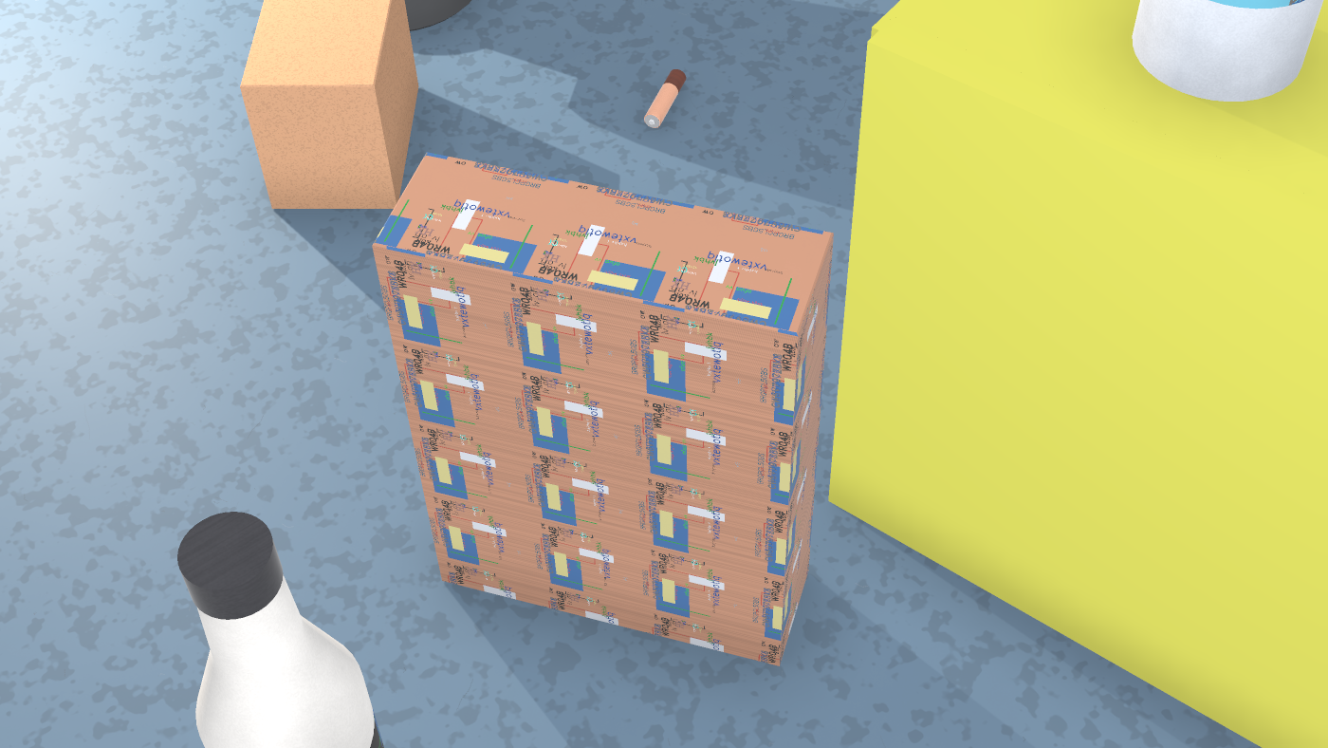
Which is at a greater distance from the camera, the box @ <611, 398> or the battery @ <665, 99>?
[A] the battery
[B] the box
-> [A]
Can you tell how far the surface at <835, 321> is from the camera?
[A] 55.6 centimetres
[B] 92.0 centimetres
-> [B]
Of the surface at <590, 712> and the surface at <470, 5>, which sits deeper in the scene?
[A] the surface at <470, 5>
[B] the surface at <590, 712>
-> [A]
What's the depth of the surface at <1073, 328> in this frame?
[A] 43.8 centimetres
[B] 29.0 centimetres
[C] 65.9 centimetres
-> [C]
I want to know how far the surface at <553, 185> is from the camera.
[A] 138.2 centimetres
[B] 286.7 centimetres
[C] 66.6 centimetres
[D] 32.1 centimetres
-> [C]
